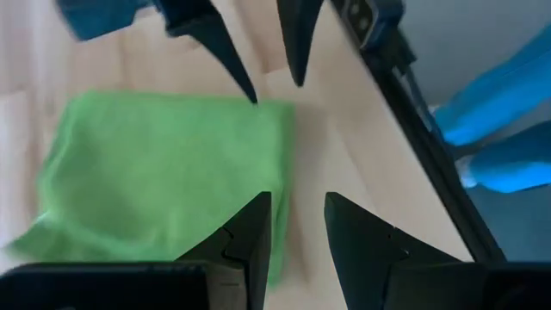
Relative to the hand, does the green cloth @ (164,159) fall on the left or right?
Left.
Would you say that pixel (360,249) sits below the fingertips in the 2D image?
Yes.
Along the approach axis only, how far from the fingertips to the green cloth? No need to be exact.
14 centimetres.
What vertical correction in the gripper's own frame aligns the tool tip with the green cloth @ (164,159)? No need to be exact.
Down: 3 centimetres.
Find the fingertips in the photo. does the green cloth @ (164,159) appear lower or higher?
Higher.
